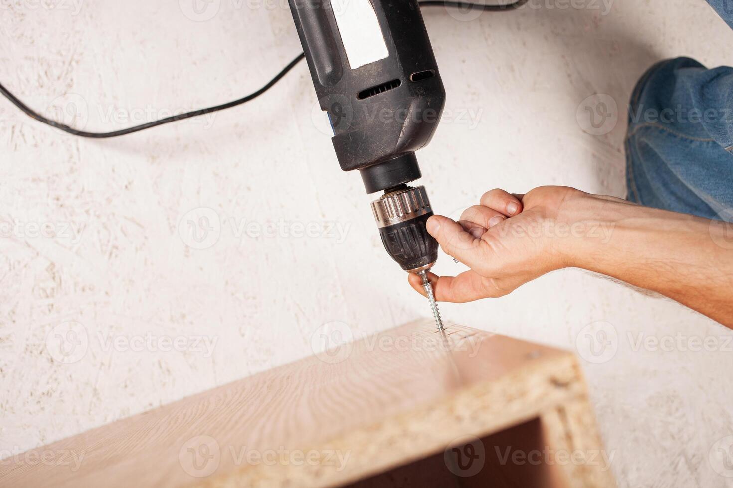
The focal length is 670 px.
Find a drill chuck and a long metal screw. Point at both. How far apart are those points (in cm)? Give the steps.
Drill chuck: pixel (407, 227), depth ~ 43.6 cm
Long metal screw: pixel (431, 299), depth ~ 46.4 cm
Offset across the image ~ 5.2 cm
Depth offset = 46.4 - 43.6 = 2.8 cm
Distance = sqrt(offset across the image**2 + depth offset**2) = sqrt(5.2**2 + 2.8**2) = 5.9 cm
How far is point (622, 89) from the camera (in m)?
0.644
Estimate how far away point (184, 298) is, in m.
0.542
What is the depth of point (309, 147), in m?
0.564
